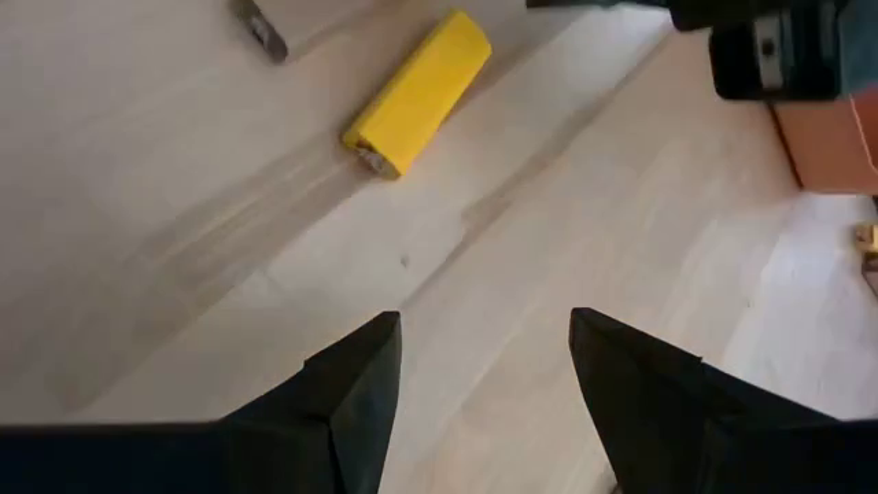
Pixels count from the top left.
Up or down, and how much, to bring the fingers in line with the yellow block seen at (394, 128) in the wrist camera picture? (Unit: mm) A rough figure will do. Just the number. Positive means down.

-41

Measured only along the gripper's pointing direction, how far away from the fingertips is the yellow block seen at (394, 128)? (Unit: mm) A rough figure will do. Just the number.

69

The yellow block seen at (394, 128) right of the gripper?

no

